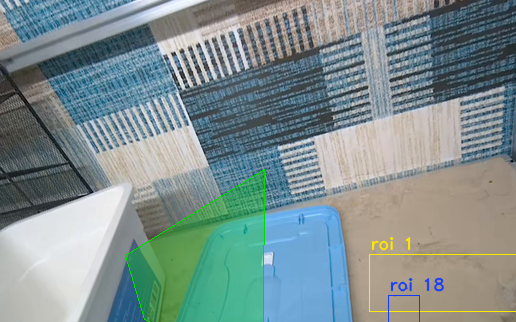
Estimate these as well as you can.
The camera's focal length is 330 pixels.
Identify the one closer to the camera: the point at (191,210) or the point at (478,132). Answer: point at (478,132)
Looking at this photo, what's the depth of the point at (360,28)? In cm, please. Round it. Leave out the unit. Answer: 53
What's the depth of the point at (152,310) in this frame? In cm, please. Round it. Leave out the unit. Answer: 48
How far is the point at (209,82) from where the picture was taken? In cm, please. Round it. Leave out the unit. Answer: 59
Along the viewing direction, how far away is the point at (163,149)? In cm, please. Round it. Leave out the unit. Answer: 65
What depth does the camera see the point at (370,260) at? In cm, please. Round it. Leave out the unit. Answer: 46
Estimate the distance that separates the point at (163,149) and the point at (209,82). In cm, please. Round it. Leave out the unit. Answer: 16
